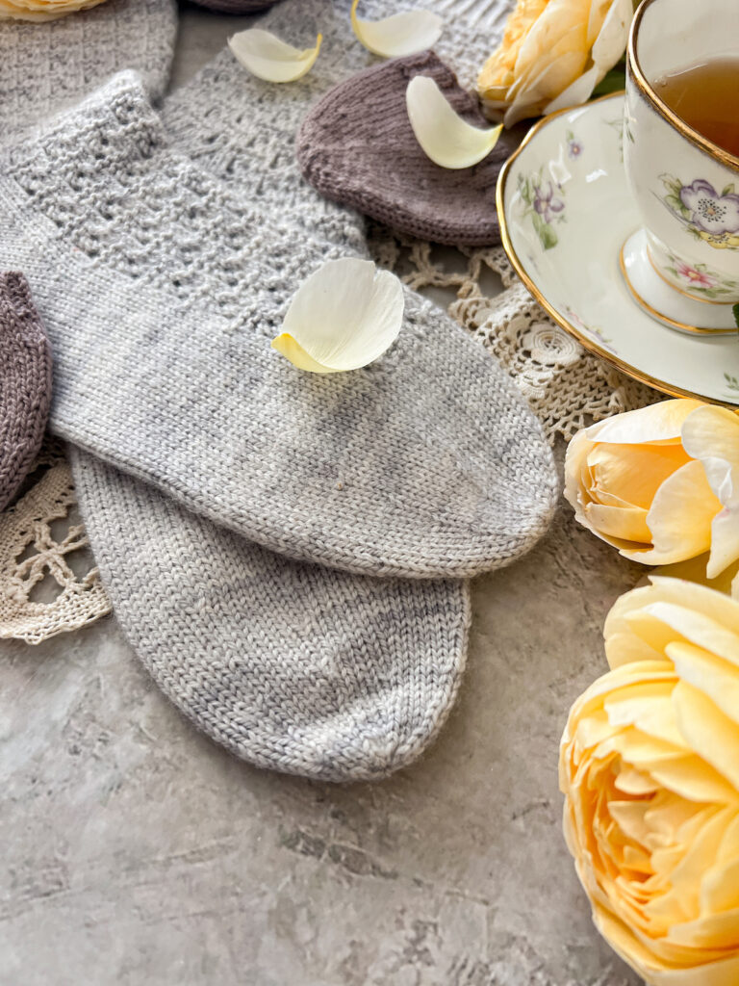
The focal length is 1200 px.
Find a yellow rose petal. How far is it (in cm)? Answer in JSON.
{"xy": [679, 518], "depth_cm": 38.1}
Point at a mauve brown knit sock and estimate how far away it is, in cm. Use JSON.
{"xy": [394, 158], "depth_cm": 51.0}
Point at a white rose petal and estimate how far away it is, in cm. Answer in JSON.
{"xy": [342, 318], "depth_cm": 45.0}
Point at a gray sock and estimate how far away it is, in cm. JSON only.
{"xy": [276, 638], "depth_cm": 41.5}
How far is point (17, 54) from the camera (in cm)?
54.2
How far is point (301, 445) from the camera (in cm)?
43.6
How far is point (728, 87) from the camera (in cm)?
44.0
